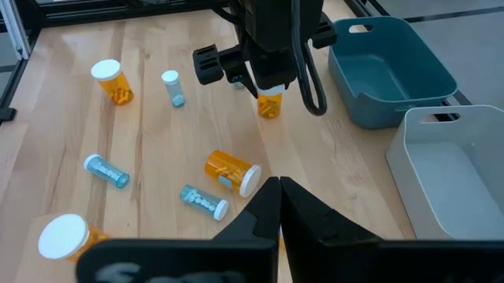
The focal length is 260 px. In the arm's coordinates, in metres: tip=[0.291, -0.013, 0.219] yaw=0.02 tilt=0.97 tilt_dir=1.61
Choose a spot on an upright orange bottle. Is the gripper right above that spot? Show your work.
Upright orange bottle: pixel (268, 103)
Going straight down, the gripper lands at: (267, 271)
Gap right in the image ~ 0.008 m
Gap up in the image ~ 0.234 m
Image right, in the arm's axes = (cos(yaw), sin(yaw)) = (cos(0.02), sin(0.02)) = (1.000, 0.020)
Image up, in the arm's axes = (-sin(yaw), cos(yaw)) = (-0.020, 1.000)
Move = gap right * image right + gap up * image up = 0.008 * (1.000, 0.020) + 0.234 * (-0.020, 1.000) = (0.003, 0.234) m
Target = tip + move = (0.291, -0.013) + (0.003, 0.234) = (0.294, 0.221) m
Length of the move = sqrt(0.003**2 + 0.234**2) = 0.234 m
Lined up (within 0.02 m)? 0.234 >= 0.02, so no
